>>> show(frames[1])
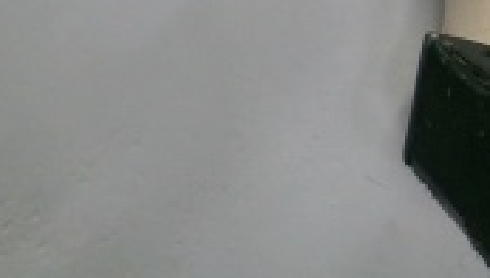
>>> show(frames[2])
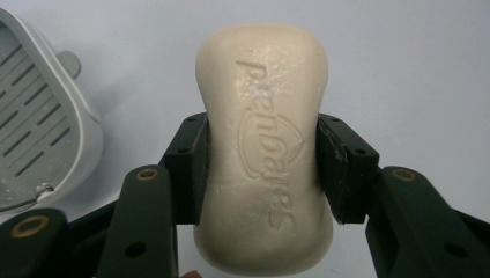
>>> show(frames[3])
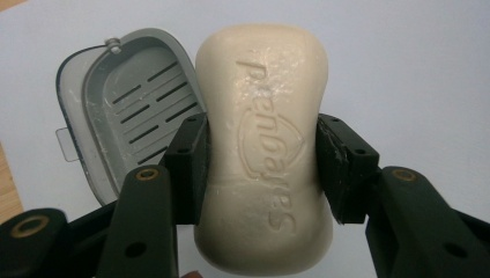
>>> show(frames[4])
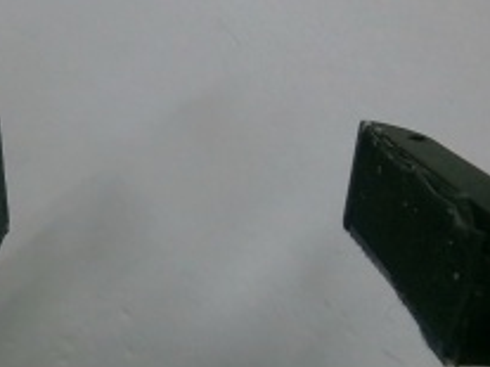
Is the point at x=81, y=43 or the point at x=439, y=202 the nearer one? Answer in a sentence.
The point at x=439, y=202 is nearer the lens.
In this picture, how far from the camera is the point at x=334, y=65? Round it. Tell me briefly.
Approximately 18 cm.
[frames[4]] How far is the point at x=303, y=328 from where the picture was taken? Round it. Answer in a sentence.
It's roughly 15 cm from the lens.
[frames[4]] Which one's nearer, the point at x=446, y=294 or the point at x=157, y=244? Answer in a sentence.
The point at x=446, y=294 is in front.
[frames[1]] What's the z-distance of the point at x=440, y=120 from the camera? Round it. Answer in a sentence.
That's 10 cm.
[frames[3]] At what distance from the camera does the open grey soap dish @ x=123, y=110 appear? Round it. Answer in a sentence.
The open grey soap dish @ x=123, y=110 sits about 18 cm away.
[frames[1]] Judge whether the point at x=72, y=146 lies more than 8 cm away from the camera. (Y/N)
Y
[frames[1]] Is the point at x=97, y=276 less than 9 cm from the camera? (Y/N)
N
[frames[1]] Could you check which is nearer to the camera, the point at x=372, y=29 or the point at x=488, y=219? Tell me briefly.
the point at x=488, y=219
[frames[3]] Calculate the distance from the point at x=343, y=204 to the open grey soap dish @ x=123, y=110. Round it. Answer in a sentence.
It comes to 16 cm.
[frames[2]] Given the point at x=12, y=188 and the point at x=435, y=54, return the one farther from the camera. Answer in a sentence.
The more distant is the point at x=435, y=54.
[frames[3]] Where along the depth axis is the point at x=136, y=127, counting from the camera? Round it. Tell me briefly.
Estimated at 17 cm.
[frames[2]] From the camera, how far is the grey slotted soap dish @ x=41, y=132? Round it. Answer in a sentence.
The camera is 16 cm from the grey slotted soap dish @ x=41, y=132.
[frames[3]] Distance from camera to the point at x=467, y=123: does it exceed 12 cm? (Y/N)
Y
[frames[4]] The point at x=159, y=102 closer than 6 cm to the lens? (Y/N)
N
